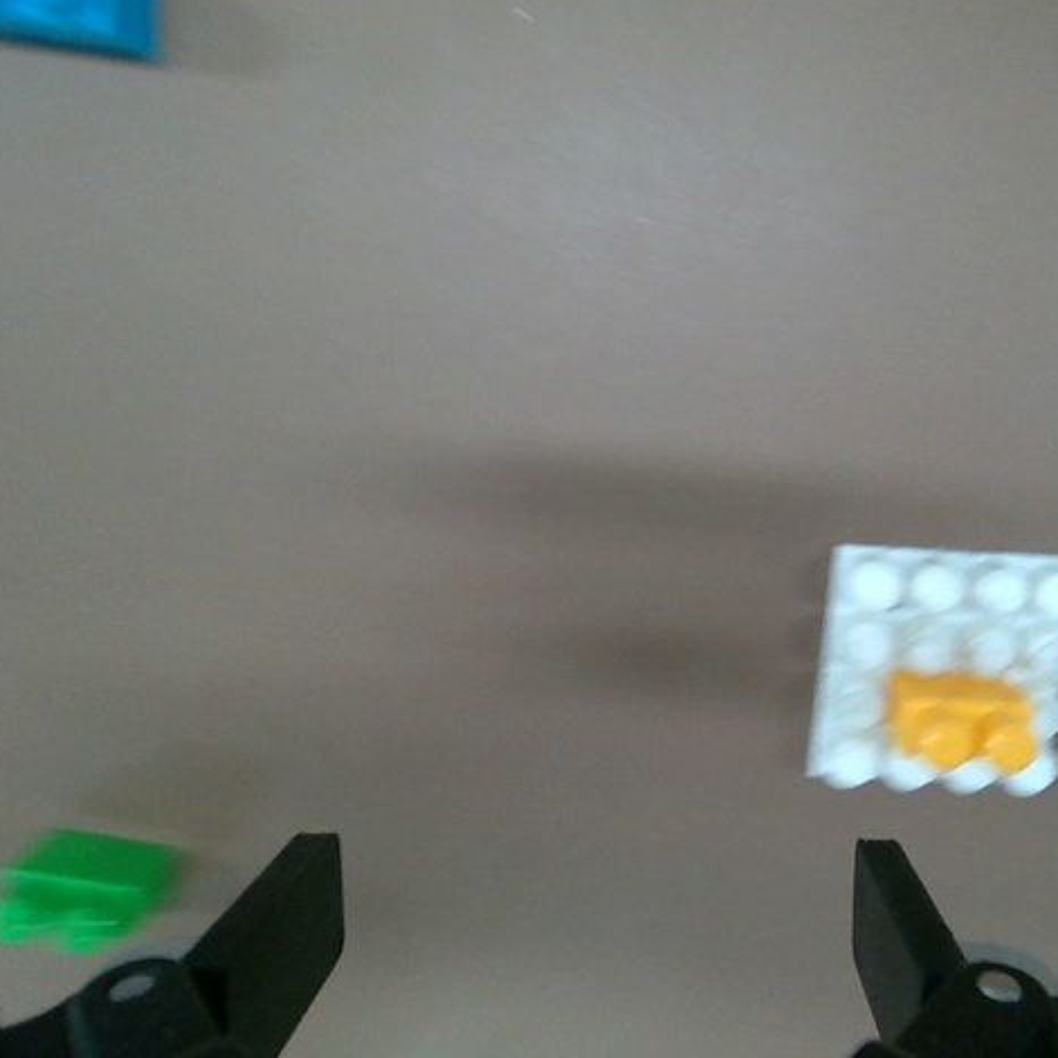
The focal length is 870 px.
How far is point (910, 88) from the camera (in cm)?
39.6
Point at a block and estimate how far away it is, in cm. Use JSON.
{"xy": [960, 719], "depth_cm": 41.6}
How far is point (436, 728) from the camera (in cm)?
46.1
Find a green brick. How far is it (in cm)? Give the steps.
Pixel: (77, 892)
Endpoints: (71, 950), (88, 832)
Size in pixels = √((88 - 71)² + (950 - 832)²) = 119 px
True size ≈ 6.2 cm
Depth = focal length · true size / size in pixels = 870 · 6.2 / 119 = 45.3 cm
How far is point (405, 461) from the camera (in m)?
0.428
